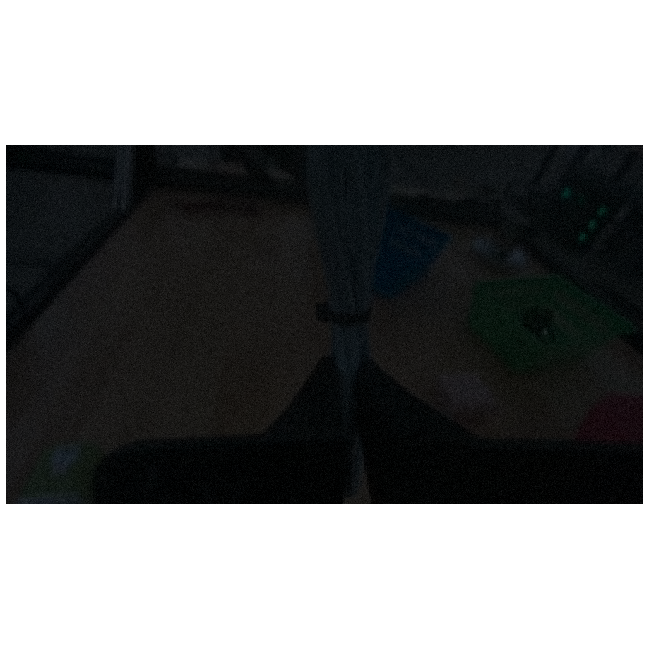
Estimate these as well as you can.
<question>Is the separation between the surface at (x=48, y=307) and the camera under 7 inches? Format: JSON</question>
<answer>{"answer": false}</answer>
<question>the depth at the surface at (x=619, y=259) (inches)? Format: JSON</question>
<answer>{"answer_in": 118.3}</answer>
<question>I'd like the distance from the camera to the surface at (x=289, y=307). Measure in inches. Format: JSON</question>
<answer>{"answer_in": 15.3}</answer>
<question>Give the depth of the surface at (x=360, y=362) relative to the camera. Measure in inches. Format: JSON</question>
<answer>{"answer_in": 3.9}</answer>
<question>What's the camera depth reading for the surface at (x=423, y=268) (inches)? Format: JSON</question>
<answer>{"answer_in": 18.1}</answer>
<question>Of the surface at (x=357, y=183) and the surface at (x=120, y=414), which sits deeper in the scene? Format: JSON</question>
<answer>{"answer": "surface at (x=120, y=414)"}</answer>
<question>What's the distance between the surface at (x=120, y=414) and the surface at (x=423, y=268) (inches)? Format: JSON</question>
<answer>{"answer_in": 15.6}</answer>
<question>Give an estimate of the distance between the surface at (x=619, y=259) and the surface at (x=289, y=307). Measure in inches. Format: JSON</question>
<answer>{"answer_in": 152.6}</answer>
